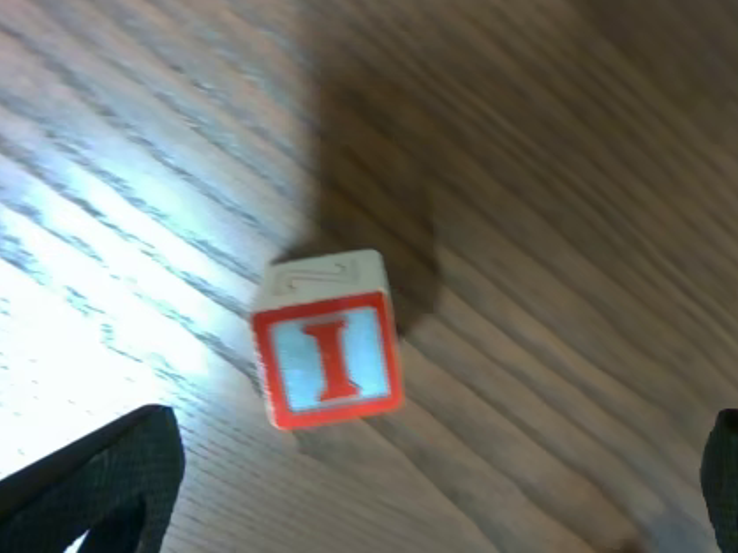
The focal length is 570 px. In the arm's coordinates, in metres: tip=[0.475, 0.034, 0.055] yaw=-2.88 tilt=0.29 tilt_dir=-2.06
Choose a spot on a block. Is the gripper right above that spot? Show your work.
Block: at (324, 335)
Going straight down, the gripper lands at: (404, 351)
Gap right in the image: about -0.017 m
Gap up in the image: about 0.006 m
Image right, in the arm's axes = (cos(yaw), sin(yaw)) = (cos(-2.88), sin(-2.88)) = (-0.966, -0.259)
Image up, in the arm's axes = (-sin(yaw), cos(yaw)) = (0.259, -0.966)
Move = gap right * image right + gap up * image up = -0.017 * (-0.966, -0.259) + 0.006 * (0.259, -0.966) = (0.018, -0.001) m
Goal = tip + move = (0.475, 0.034) + (0.018, -0.001) = (0.493, 0.033) m
Length of the move = sqrt(0.018^2 + (-0.001)^2) = 0.018 m
Lined up (within 0.02 m)? 0.018 < 0.02, so yes
